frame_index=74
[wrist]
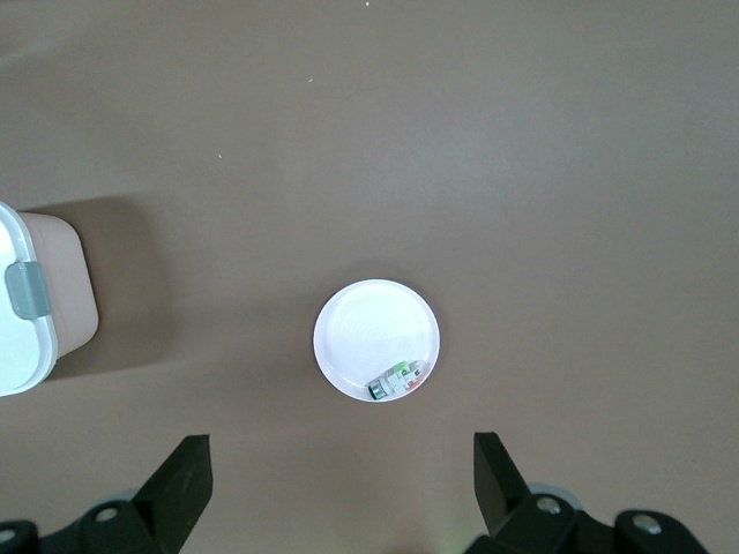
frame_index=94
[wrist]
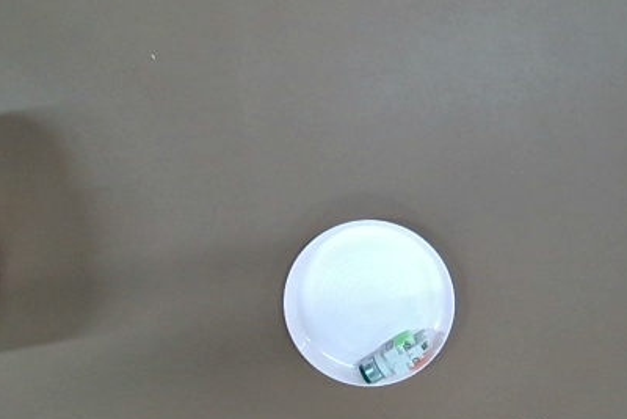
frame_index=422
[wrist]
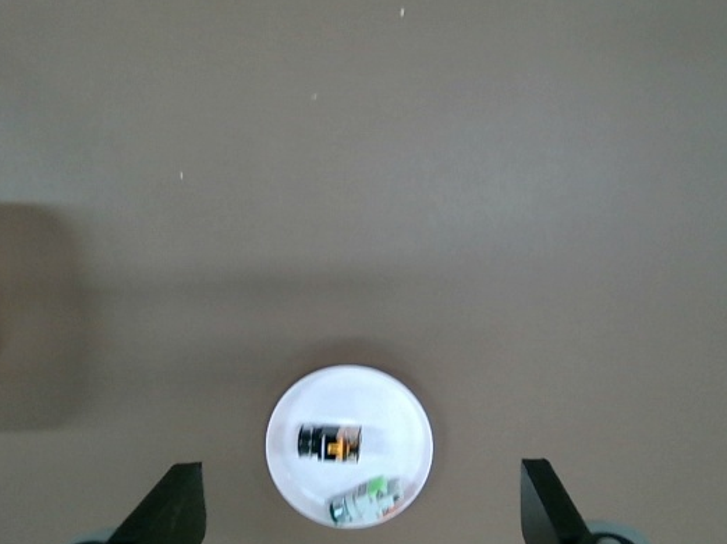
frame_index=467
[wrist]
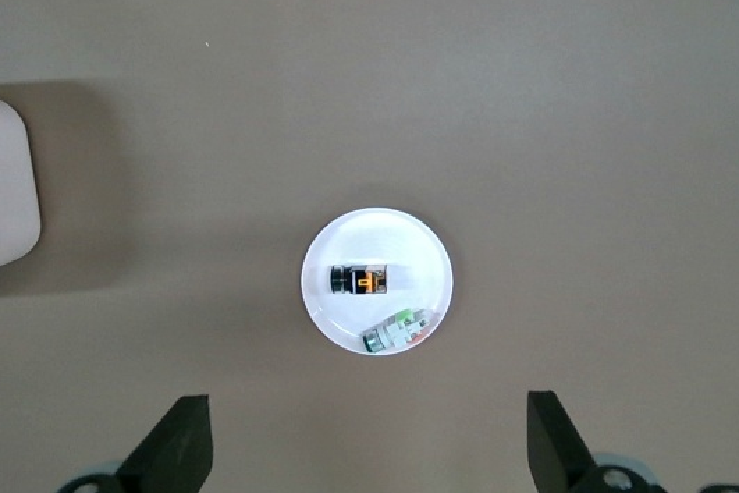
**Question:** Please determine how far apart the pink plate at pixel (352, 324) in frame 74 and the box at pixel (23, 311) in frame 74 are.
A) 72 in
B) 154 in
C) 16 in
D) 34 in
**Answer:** C

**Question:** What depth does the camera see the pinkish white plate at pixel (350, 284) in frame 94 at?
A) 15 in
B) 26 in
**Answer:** B

